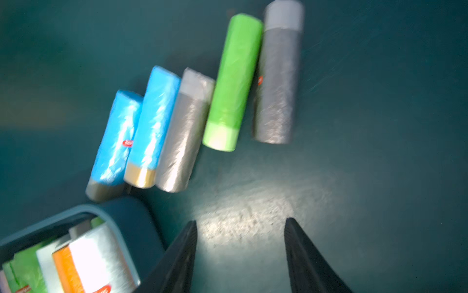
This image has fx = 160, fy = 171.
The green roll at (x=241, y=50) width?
4.1 cm

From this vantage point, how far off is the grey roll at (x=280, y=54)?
17.9 cm

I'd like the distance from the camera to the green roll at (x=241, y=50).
19.0 cm

